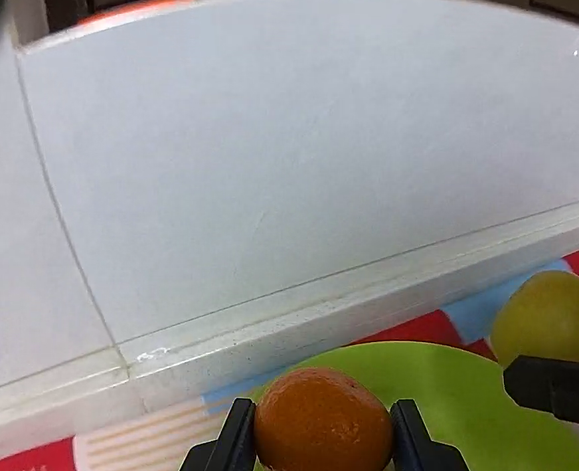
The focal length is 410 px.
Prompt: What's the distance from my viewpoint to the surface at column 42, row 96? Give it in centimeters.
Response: Looks like 16.7 cm.

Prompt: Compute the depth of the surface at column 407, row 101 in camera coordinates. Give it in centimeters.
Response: Maybe 24.0 cm.

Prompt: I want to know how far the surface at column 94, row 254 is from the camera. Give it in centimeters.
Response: About 21.1 cm.

